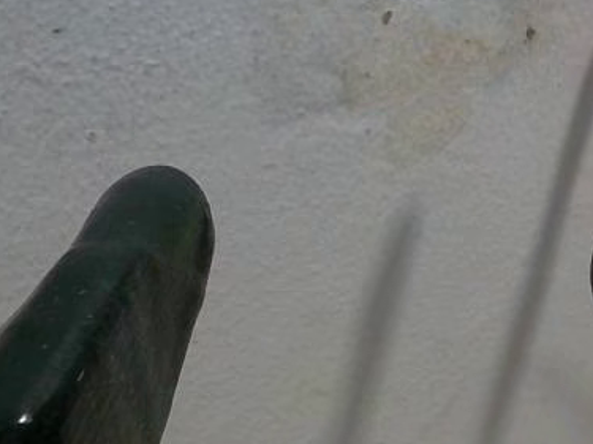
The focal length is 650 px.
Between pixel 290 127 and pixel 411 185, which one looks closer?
pixel 290 127

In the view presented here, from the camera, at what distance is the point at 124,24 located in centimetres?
15.1

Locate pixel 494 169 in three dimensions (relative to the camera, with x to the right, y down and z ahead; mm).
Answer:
(74, -20, 233)

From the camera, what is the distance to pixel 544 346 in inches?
12.06

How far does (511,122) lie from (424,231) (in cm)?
5.1

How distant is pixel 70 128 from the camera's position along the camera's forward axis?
0.514 feet

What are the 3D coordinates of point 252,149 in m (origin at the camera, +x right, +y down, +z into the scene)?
(-0.012, -0.021, 0.182)

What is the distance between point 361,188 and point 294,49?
5.4cm

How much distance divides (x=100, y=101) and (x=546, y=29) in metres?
0.150

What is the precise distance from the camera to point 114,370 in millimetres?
68

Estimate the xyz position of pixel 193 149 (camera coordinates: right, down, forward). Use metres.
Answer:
(-0.027, -0.020, 0.174)

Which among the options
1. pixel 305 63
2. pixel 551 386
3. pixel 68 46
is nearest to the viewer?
pixel 68 46

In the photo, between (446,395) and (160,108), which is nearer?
(160,108)

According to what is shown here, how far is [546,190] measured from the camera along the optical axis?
25.3 centimetres

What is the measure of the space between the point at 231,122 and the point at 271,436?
0.124m

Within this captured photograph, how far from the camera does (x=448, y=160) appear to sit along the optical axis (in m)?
0.220

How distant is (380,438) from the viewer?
273 millimetres

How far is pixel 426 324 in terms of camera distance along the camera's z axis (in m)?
0.254

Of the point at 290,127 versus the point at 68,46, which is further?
the point at 290,127

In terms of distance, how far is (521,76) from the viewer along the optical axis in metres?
0.218

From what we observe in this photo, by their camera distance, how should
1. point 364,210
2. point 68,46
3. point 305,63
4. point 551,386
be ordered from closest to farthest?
1. point 68,46
2. point 305,63
3. point 364,210
4. point 551,386

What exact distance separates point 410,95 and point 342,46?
32 millimetres

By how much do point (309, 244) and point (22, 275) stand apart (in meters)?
0.082
